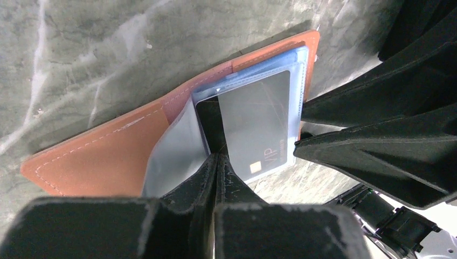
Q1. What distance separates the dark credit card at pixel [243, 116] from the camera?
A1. ~13.6 centimeters

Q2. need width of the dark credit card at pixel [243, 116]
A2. ~5.6 centimeters

